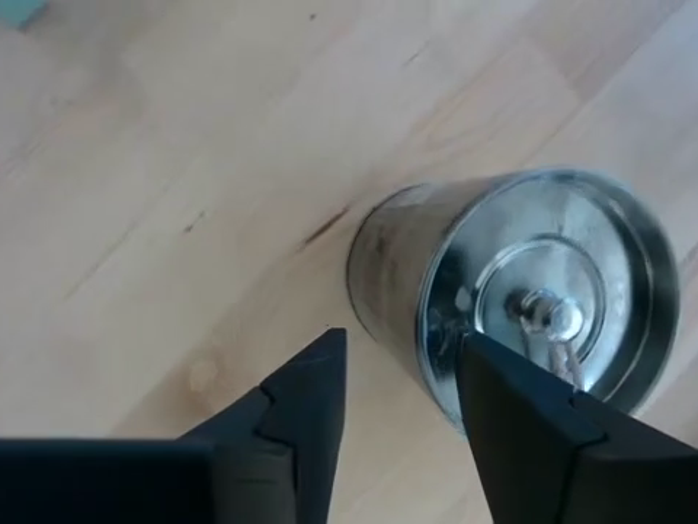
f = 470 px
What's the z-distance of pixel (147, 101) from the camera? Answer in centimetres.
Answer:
17.7 cm from the camera.
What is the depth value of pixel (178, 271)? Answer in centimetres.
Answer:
I'd estimate 18.6 cm.
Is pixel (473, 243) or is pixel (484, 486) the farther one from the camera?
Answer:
My answer is pixel (473, 243).
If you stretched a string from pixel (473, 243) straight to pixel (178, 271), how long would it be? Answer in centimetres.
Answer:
roughly 12.2 cm
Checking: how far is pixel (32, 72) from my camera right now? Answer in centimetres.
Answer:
Somewhere near 16.8 cm.
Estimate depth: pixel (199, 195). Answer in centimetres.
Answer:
Somewhere near 18.4 cm.
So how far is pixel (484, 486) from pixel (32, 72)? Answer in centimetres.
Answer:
Around 19.4 cm.
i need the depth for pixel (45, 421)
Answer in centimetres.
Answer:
It's roughly 18.3 cm from the lens.
